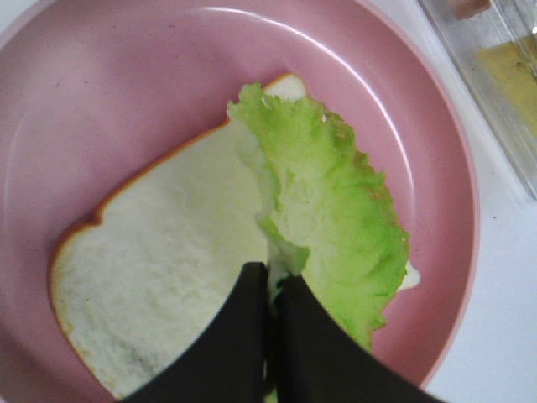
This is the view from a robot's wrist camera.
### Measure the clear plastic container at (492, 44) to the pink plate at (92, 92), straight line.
approximately 17.4 cm

